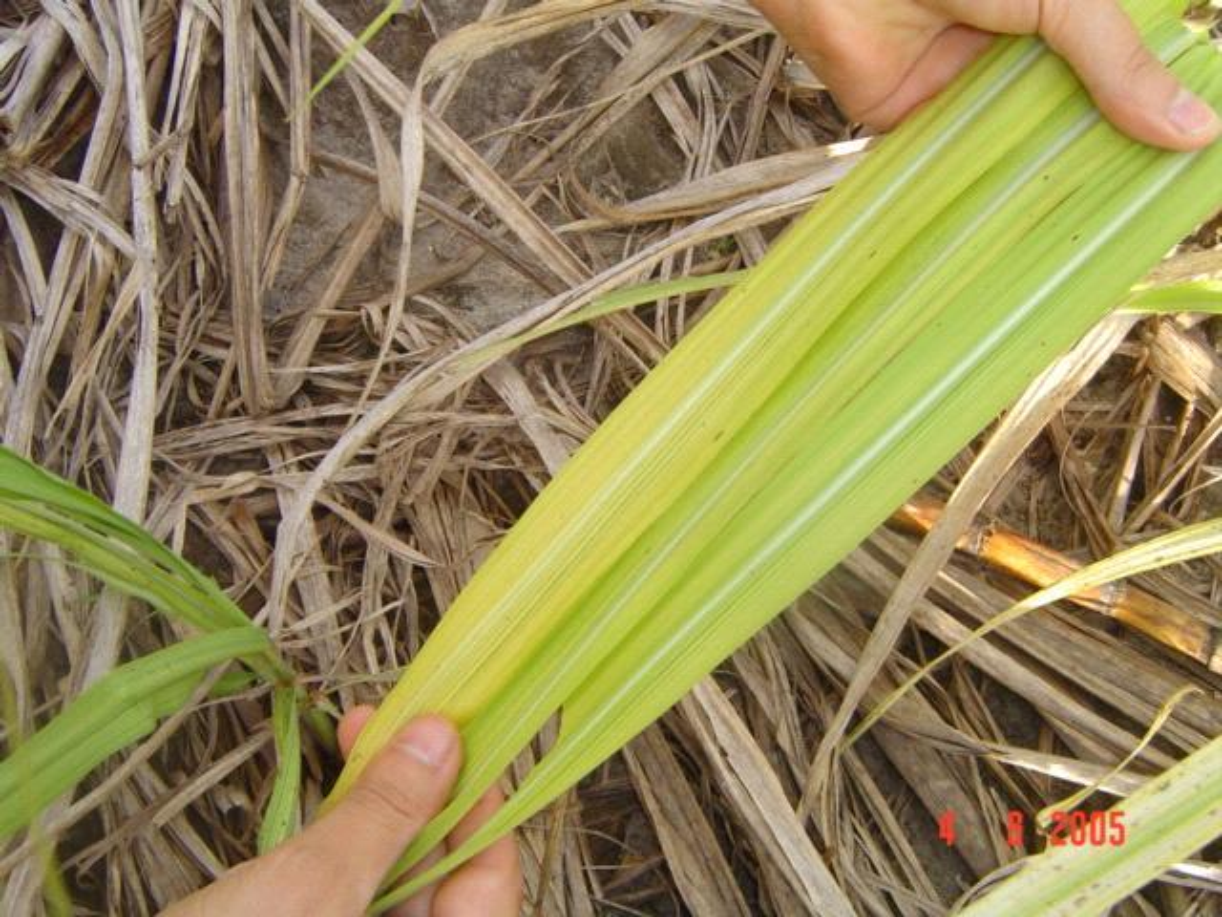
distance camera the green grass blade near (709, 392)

49.3cm.

